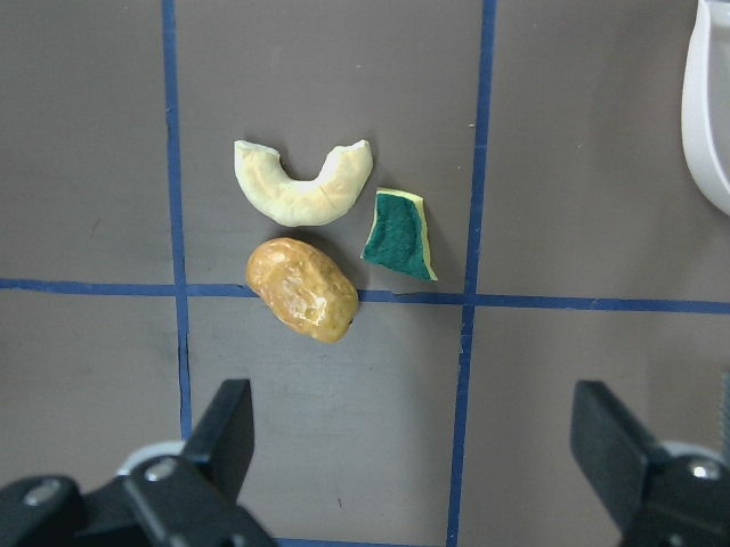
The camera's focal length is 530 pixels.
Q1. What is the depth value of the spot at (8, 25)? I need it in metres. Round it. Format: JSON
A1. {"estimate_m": 0.41}

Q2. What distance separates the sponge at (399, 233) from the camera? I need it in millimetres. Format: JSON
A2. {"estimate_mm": 397}

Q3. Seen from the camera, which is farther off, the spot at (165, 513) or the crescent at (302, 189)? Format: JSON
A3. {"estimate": "crescent at (302, 189)"}

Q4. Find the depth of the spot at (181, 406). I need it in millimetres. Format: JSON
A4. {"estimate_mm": 454}

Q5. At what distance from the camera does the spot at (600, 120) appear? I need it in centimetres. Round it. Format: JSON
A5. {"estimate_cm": 40}

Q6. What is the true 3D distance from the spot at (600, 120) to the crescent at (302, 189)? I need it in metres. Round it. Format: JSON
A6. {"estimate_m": 0.23}

